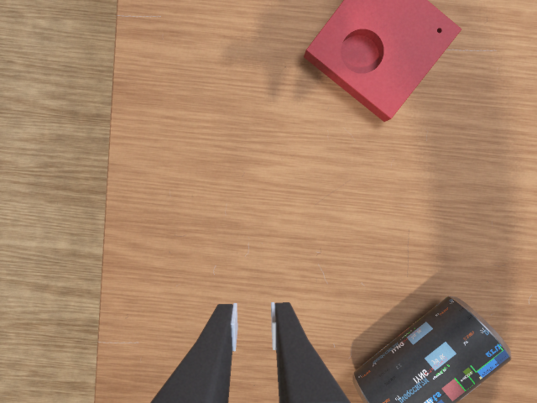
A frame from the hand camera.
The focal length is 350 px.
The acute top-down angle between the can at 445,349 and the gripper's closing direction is 40 degrees.
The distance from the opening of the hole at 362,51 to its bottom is 14 mm.
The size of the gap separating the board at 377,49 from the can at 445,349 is 168 mm.
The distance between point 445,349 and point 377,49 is 264 mm.
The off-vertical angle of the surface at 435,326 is 18 degrees.
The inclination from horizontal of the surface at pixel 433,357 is 41 degrees.
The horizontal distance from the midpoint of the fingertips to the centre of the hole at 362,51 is 184 mm.
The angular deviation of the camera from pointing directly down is 5 degrees.
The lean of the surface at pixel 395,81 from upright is 90 degrees.
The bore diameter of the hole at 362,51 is 38 mm.
